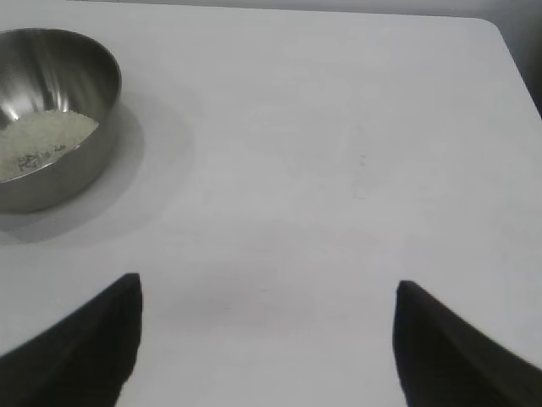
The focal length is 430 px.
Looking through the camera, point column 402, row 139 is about 0.458 m away.
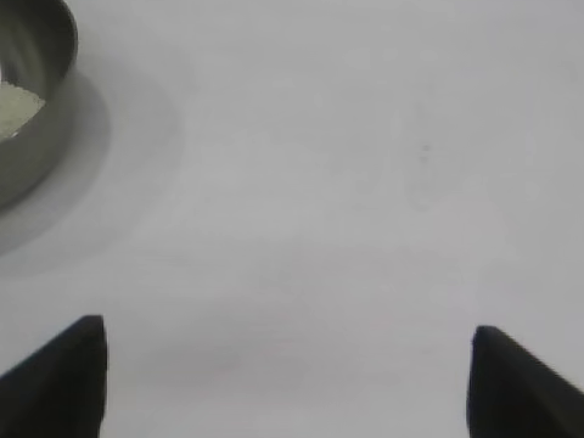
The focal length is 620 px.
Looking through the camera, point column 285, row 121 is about 0.458 m away.
